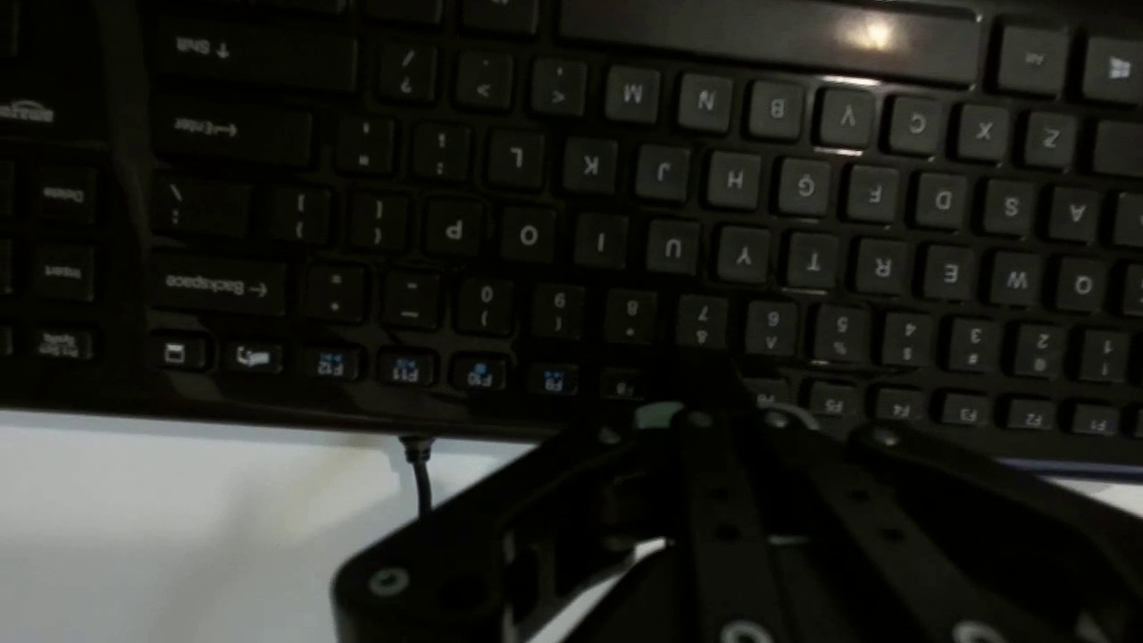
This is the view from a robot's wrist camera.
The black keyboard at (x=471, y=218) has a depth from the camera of 17 centimetres.
